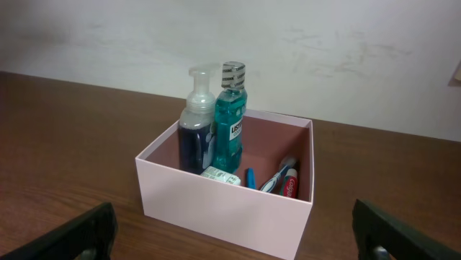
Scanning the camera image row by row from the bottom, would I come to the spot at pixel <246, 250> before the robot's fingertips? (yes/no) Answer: Yes.
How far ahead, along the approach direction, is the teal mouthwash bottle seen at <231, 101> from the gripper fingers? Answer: About 0.229 metres.
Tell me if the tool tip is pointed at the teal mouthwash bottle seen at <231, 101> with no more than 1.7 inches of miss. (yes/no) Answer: Yes.
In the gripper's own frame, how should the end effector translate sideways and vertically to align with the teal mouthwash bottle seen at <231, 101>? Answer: Right by 0.003 metres, down by 0.025 metres.
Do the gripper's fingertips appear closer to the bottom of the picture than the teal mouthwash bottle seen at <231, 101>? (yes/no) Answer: Yes.
